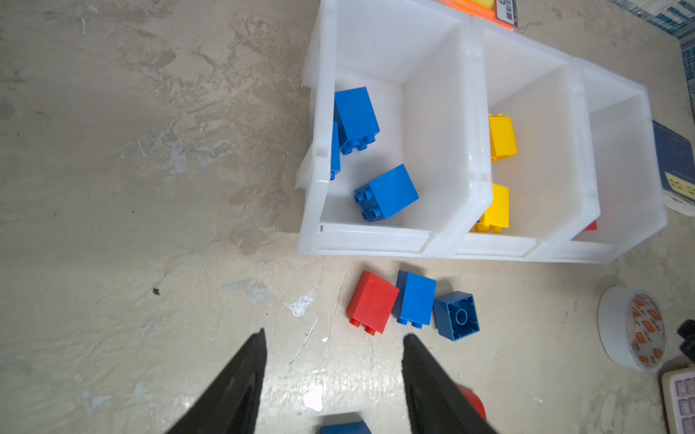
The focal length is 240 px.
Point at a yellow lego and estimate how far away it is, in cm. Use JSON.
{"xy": [503, 140], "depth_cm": 25.1}
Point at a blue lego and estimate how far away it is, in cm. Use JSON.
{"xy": [389, 193], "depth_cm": 20.2}
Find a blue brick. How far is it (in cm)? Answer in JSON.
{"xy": [353, 112], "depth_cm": 20.2}
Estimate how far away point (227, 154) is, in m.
0.202
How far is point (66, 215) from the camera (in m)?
0.165
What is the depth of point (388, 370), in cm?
21.9
